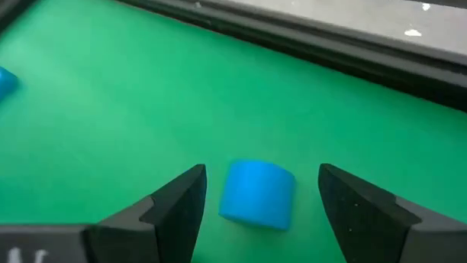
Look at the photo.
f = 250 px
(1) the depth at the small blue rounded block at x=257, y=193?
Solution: Around 0.117 metres.
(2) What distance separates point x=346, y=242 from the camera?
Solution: It's about 0.082 metres away.
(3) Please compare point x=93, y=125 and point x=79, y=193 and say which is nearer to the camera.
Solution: The closer one is point x=79, y=193.
